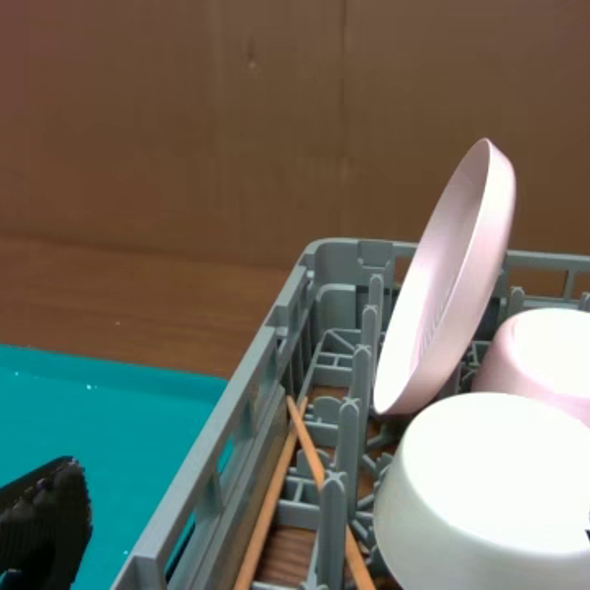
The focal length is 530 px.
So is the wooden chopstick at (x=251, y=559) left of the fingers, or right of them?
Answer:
left
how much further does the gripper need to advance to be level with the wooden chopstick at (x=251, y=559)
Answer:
11cm
